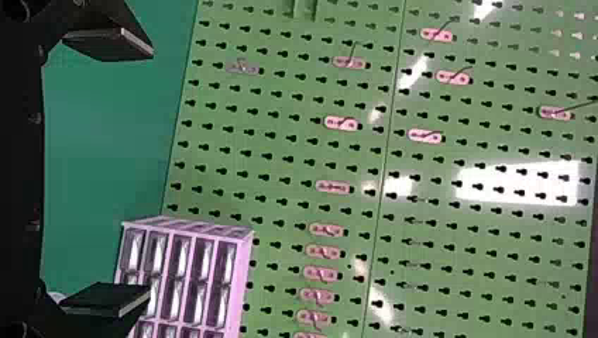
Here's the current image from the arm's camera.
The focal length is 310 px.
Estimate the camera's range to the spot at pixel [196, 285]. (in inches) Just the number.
21.5
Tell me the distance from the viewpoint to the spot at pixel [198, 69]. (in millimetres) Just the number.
726
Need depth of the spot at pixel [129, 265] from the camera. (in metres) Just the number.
0.535
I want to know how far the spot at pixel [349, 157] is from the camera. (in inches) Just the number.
28.0
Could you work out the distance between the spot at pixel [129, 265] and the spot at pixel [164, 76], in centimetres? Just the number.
37.5
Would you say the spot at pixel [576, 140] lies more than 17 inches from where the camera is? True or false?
true
